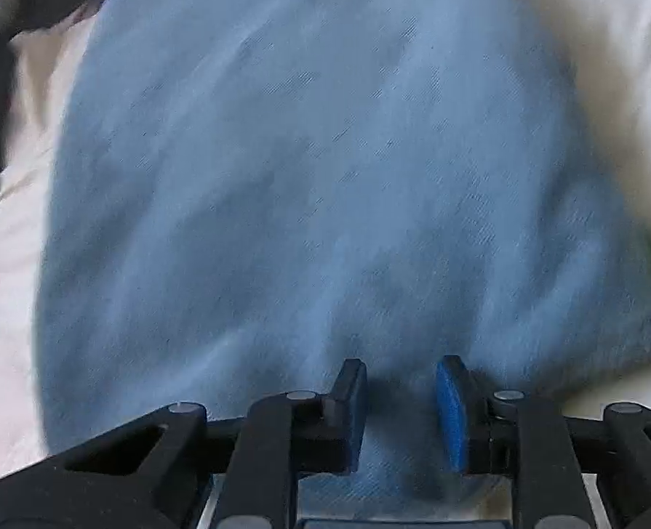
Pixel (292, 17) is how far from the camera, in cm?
Looks like 21.8 centimetres.
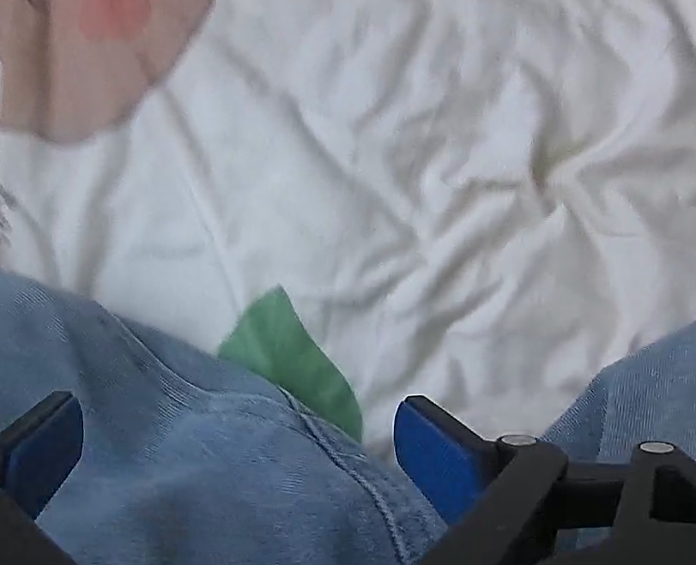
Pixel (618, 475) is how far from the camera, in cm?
Looks like 9.7 centimetres.
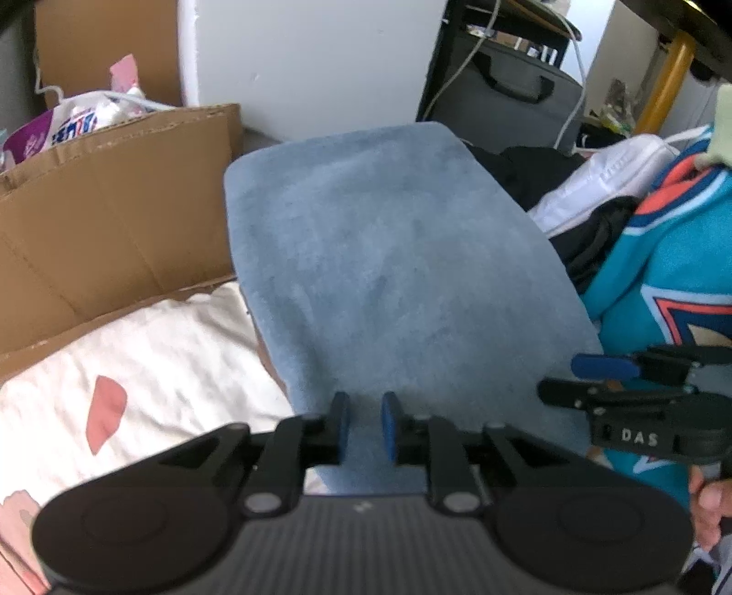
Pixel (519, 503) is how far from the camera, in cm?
Looks like 5.6 centimetres.
